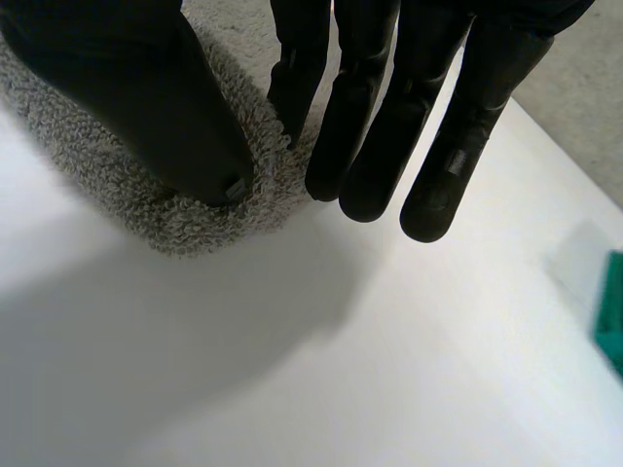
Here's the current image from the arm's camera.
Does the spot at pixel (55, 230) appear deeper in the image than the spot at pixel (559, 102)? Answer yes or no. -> No
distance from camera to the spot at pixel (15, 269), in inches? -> Somewhere near 4.6 inches.
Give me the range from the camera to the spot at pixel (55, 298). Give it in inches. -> 4.7 inches from the camera.
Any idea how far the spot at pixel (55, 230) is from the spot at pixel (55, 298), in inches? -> It comes to 1.0 inches.
